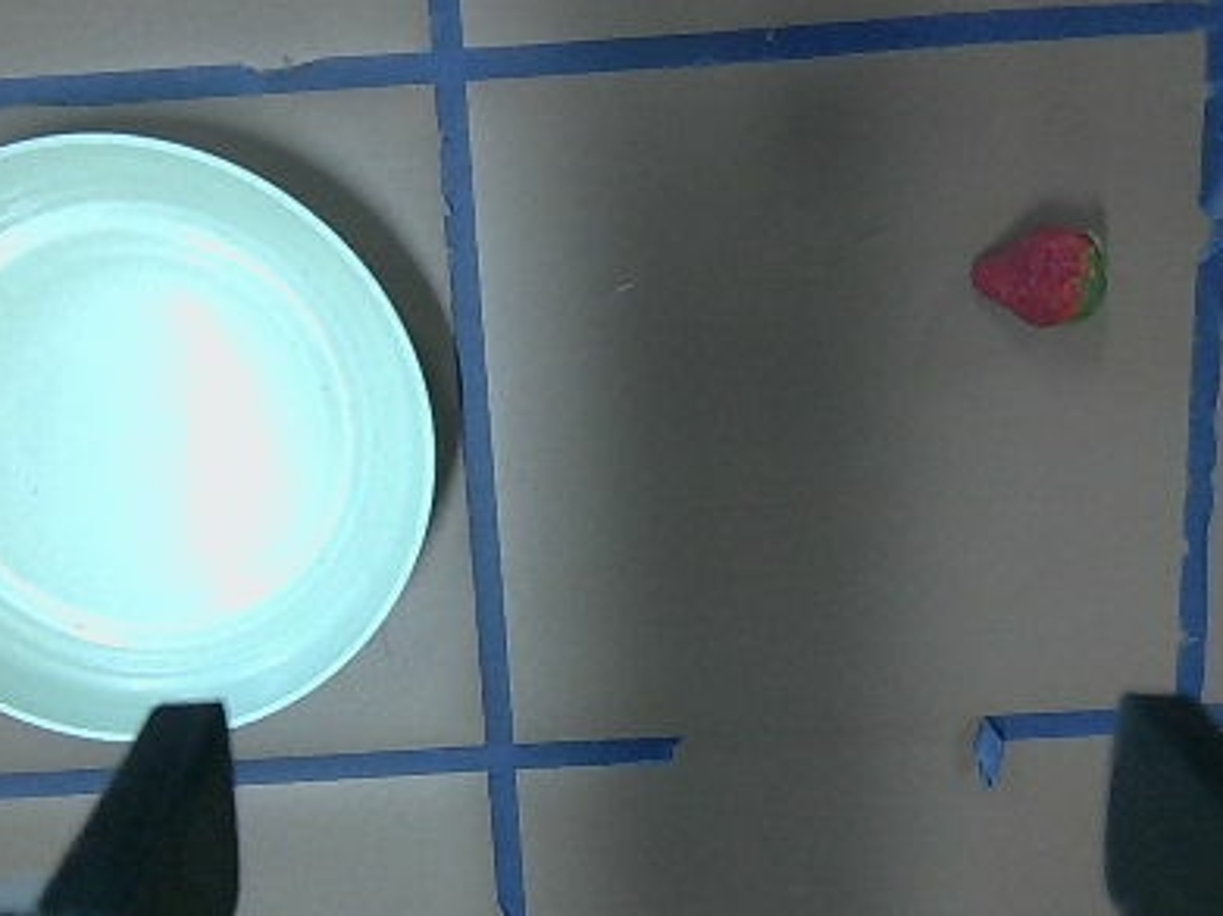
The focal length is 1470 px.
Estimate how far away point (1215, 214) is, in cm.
46.1
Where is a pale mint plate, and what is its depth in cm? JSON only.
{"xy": [117, 423], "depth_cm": 47.3}
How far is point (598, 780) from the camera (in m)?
0.511
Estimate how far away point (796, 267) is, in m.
0.465
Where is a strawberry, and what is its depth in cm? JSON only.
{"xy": [1049, 273], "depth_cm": 44.0}
